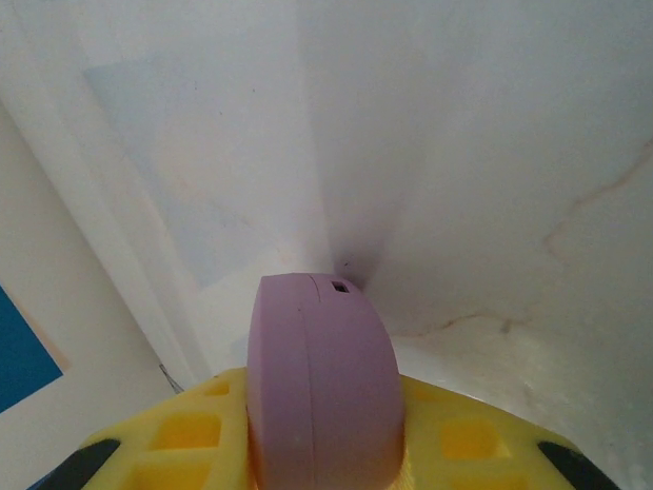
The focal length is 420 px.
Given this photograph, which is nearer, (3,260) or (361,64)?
(361,64)

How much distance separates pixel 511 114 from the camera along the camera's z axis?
0.185 feet

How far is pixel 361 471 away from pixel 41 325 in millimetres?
711

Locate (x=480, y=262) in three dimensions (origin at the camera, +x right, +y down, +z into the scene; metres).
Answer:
(0.027, 0.003, 0.073)

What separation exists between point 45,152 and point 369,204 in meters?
0.531

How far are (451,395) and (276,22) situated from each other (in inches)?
3.17

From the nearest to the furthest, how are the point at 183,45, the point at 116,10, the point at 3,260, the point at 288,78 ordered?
the point at 288,78, the point at 183,45, the point at 116,10, the point at 3,260

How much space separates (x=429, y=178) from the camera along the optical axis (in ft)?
0.237

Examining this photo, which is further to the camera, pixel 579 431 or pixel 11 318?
pixel 11 318

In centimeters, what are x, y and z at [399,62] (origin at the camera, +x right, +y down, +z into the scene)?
(1.2, -2.9, 6.5)

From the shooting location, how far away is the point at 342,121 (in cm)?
8.2

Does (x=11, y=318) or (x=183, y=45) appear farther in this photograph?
(x=11, y=318)

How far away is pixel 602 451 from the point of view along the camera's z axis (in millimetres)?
73

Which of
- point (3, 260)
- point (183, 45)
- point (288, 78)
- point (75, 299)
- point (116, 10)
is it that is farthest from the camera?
point (75, 299)

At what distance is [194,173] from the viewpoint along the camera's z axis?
0.509 ft

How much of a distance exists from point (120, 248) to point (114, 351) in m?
0.363

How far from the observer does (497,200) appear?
6.4 centimetres

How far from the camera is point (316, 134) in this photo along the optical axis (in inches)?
3.52

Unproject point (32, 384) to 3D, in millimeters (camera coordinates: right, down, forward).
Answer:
(-446, 211, 614)

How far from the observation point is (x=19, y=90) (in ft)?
1.275

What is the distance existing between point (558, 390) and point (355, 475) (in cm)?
3.9

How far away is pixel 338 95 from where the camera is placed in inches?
3.11

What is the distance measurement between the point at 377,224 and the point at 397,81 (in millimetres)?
31
